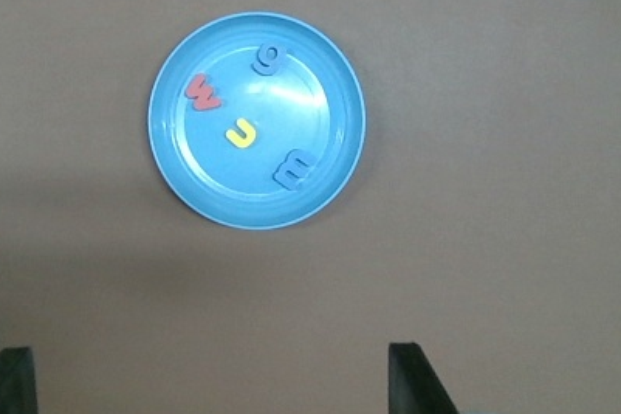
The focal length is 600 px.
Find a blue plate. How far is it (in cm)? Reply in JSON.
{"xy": [257, 112], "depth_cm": 56.2}
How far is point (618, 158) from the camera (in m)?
0.560
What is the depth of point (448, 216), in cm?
56.4
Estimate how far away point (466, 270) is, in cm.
56.5
